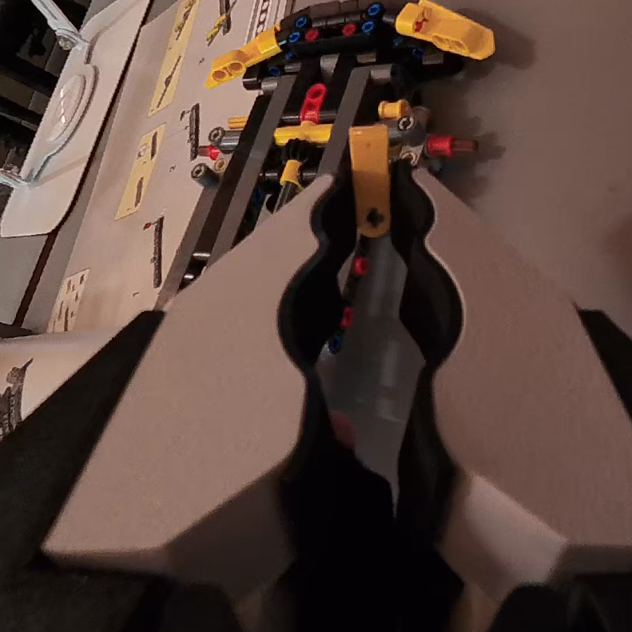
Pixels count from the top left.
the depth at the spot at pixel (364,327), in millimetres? 218 millimetres or so.
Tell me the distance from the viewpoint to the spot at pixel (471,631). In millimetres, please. Approximately 158 millimetres.
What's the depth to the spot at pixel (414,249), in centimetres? I'd estimate 11 centimetres.
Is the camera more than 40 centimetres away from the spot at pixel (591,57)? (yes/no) No
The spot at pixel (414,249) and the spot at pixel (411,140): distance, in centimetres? About 10 centimetres.
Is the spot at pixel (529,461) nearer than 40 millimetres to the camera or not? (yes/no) No
